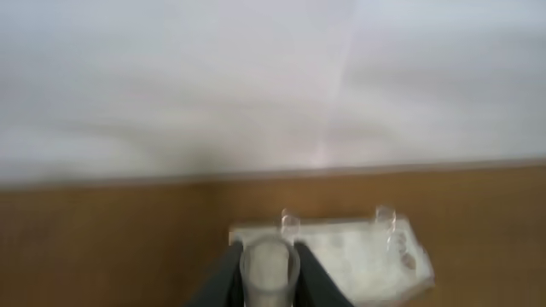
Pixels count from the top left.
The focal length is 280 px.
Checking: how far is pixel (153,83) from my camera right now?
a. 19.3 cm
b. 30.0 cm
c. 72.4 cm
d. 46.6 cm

b. 30.0 cm

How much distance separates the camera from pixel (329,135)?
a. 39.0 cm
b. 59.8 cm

a. 39.0 cm

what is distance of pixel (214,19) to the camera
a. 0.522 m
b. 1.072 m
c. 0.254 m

c. 0.254 m

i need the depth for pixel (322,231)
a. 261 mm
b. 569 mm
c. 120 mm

a. 261 mm

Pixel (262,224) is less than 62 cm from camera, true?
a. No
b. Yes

b. Yes

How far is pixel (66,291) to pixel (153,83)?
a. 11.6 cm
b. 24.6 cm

b. 24.6 cm

